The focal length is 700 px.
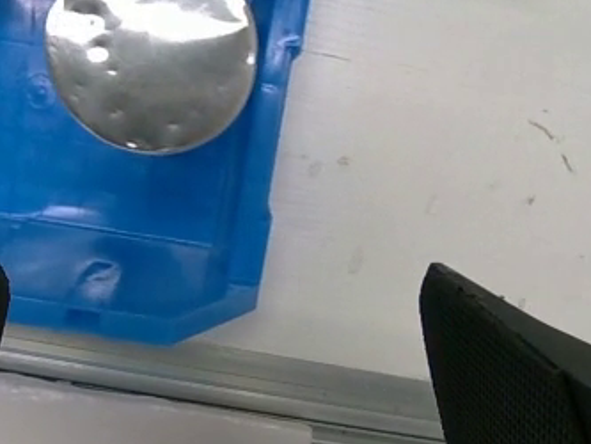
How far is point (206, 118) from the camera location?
0.189 metres

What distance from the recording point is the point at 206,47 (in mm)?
183

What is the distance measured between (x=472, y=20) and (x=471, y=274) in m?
0.129

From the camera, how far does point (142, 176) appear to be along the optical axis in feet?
1.105

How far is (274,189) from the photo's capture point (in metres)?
0.349

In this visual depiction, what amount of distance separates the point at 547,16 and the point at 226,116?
0.741 feet

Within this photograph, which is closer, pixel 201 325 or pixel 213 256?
pixel 201 325

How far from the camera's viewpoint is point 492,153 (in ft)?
1.181

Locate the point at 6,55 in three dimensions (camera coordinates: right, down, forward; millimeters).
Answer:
(-137, -79, 318)

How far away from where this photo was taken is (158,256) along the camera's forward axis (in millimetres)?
314

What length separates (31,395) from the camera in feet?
1.148

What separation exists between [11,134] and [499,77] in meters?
0.242

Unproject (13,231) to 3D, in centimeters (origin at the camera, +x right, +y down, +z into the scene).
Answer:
(-12.9, 0.5, 31.0)

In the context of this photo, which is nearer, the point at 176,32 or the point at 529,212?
the point at 176,32

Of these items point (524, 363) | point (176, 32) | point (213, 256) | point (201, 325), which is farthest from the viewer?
point (213, 256)

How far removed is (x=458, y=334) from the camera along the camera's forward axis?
0.128 m

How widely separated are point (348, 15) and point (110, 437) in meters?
0.247

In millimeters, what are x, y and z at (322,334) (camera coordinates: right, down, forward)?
(13, 59, 368)

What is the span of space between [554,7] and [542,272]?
0.135 meters

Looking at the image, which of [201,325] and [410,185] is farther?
[410,185]

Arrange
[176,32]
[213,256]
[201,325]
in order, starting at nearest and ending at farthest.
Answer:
[176,32] < [201,325] < [213,256]

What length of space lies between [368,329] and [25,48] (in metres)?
0.222

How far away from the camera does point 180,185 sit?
34.0cm
